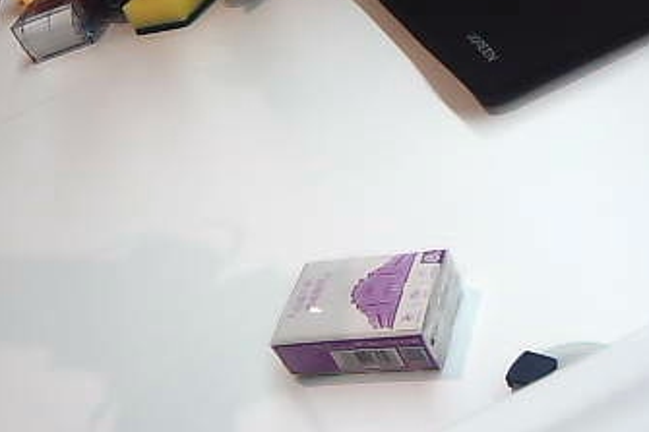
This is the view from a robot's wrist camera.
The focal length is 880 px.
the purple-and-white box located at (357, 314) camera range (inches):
15
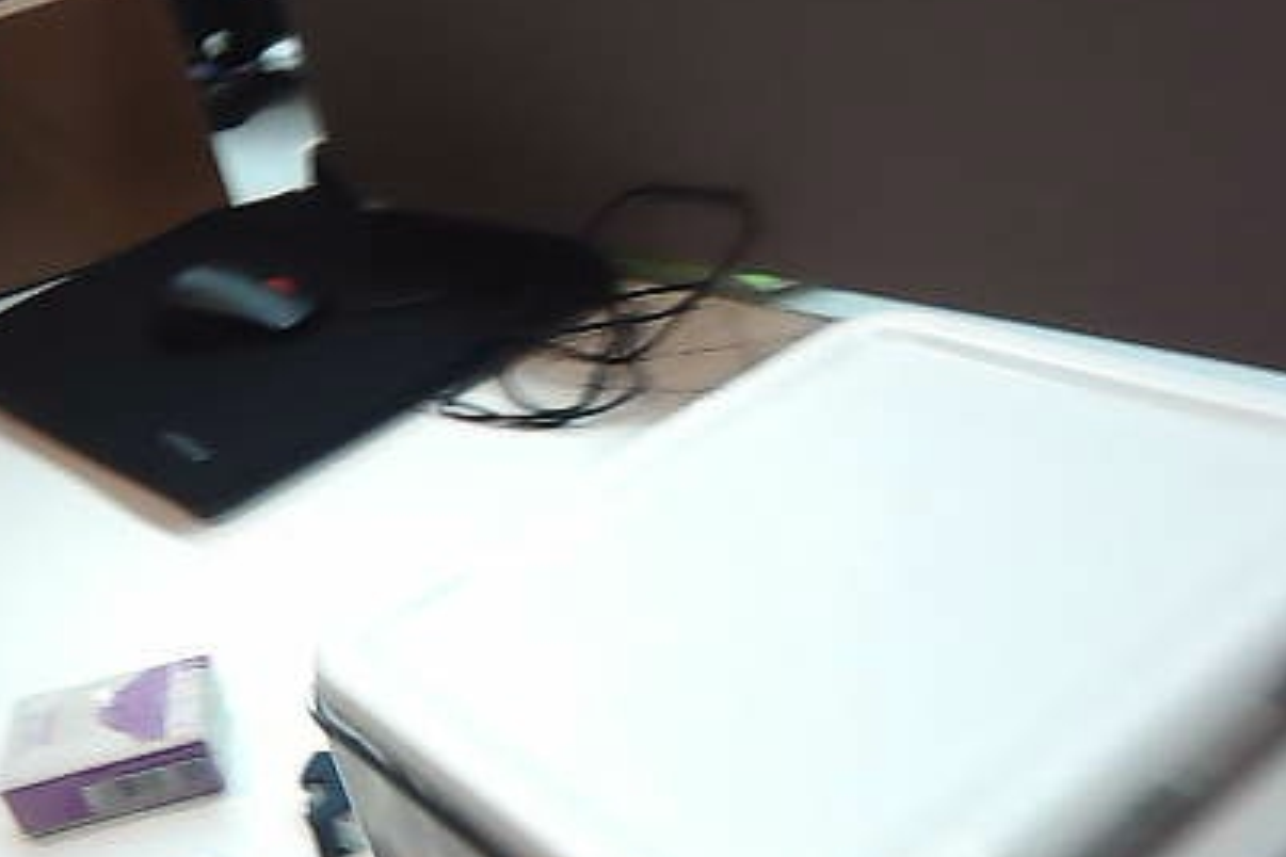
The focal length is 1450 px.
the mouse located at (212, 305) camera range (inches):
32
